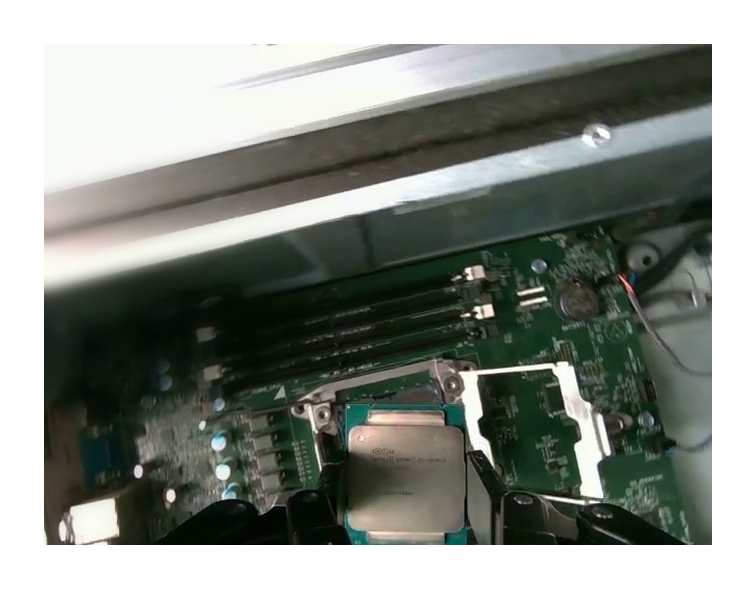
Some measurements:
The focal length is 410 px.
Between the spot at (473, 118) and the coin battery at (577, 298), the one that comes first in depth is the spot at (473, 118).
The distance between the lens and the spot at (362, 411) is 15.0 cm.
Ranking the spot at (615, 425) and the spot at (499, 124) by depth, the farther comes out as the spot at (615, 425).
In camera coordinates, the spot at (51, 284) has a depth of 8.2 cm.
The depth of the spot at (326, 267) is 19.7 cm.
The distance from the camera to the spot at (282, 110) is 26.0 cm.
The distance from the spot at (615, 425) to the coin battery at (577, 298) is 6.8 cm.
